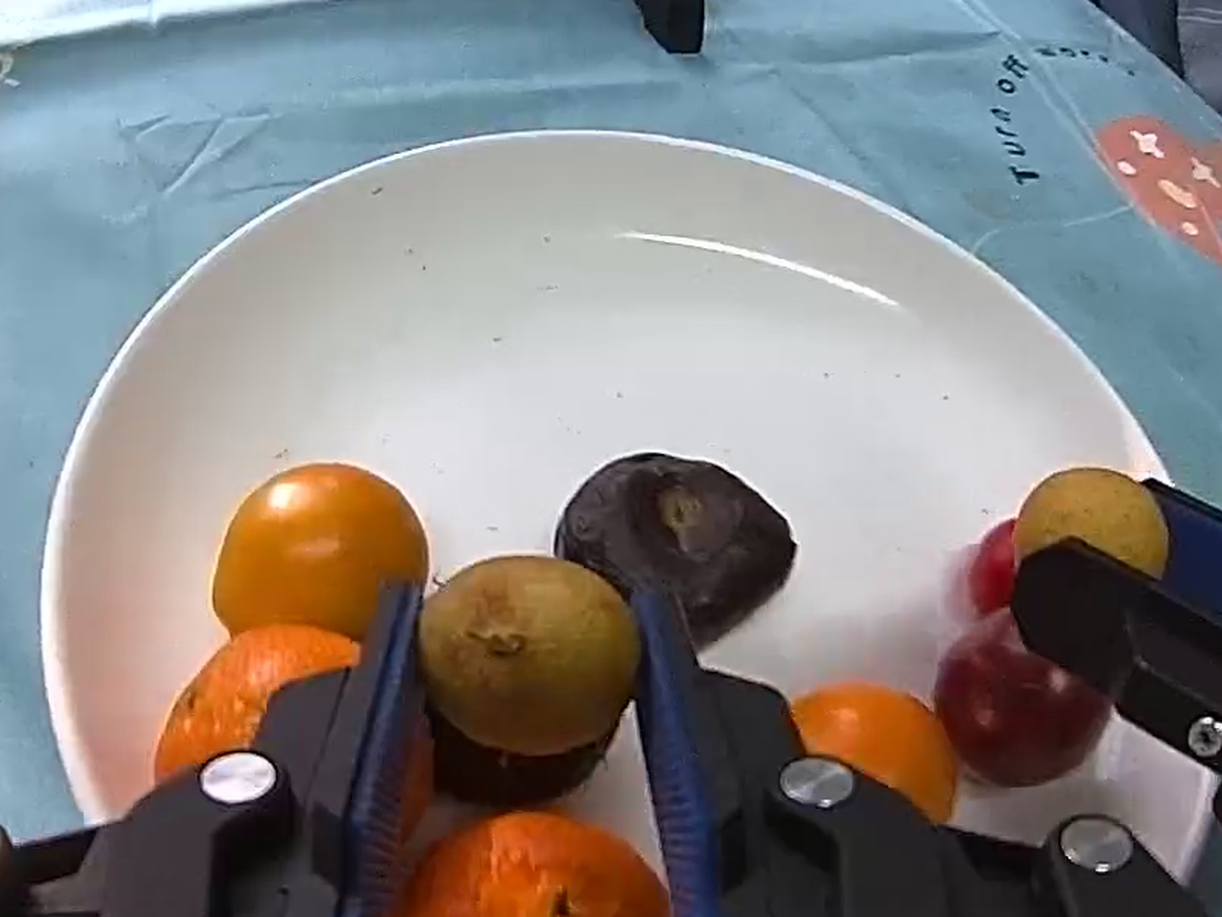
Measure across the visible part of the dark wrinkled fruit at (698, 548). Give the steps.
True size ≈ 4.4 cm
Endpoints: (590, 479), (771, 595)
Size in the image = √((771 − 590)² + (595 − 479)²) = 215 px
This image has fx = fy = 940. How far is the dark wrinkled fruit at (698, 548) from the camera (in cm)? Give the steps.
Distance = focal length × true size / size in the image = 940 × 4.4 / 215 = 19.2 cm
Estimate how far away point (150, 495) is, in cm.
18.1
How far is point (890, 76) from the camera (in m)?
0.361
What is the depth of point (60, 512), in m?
0.161
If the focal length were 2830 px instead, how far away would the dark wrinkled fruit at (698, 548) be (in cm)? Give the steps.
Distance = focal length × true size / size in the image = 2830 × 4.4 / 215 = 57.9 cm
